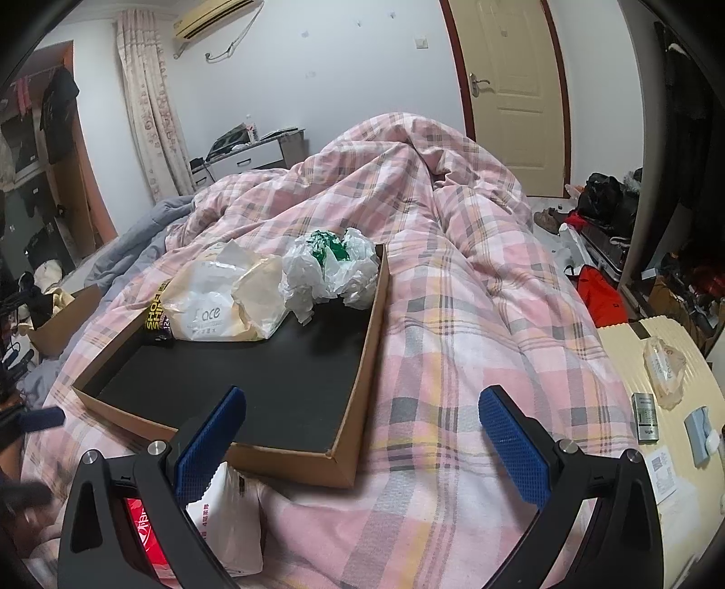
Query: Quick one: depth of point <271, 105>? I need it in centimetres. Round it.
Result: 167
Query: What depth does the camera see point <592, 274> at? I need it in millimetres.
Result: 793
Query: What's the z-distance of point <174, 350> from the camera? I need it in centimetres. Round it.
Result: 25
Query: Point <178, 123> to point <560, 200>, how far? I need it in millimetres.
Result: 3085
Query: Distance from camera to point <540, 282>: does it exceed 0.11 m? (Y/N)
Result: Y
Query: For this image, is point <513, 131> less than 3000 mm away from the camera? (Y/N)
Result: Y
